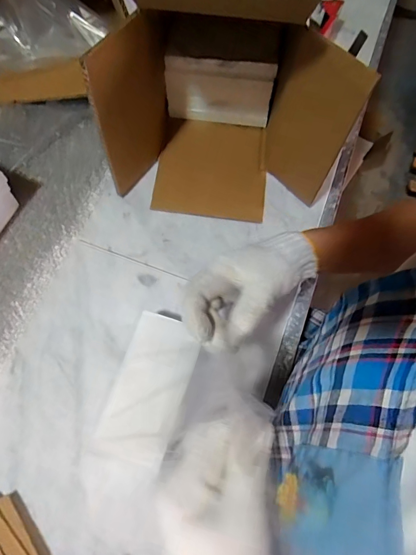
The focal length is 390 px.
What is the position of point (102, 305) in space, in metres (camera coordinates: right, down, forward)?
(-0.136, 0.036, 0.501)

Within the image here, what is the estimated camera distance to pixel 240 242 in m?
0.538

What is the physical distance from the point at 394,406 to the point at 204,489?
0.387ft

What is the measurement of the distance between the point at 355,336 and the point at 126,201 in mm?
414

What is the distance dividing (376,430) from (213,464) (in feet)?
0.321

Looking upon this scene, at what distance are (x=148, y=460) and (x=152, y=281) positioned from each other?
0.727 ft

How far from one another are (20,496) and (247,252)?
0.358m

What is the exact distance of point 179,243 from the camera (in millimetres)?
533

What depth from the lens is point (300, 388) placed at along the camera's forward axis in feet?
0.897

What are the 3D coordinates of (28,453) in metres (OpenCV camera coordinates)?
(-0.199, 0.195, 0.431)

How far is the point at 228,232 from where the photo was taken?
0.542 meters

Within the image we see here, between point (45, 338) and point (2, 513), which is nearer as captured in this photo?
point (2, 513)

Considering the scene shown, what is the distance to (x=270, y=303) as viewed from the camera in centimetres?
33.4

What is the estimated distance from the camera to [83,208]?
0.564m

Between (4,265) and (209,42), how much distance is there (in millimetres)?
401

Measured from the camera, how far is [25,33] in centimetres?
61.5

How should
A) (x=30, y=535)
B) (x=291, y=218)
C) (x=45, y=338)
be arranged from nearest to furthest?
1. (x=30, y=535)
2. (x=45, y=338)
3. (x=291, y=218)

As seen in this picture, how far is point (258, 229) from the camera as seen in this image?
0.546m

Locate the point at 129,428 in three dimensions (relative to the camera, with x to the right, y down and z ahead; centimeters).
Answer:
(-7.9, 15.1, 39.1)

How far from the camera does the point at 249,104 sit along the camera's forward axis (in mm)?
564

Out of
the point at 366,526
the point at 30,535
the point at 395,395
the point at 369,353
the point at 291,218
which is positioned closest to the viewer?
the point at 366,526

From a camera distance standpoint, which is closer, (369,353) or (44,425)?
(369,353)

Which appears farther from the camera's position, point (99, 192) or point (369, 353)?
point (99, 192)
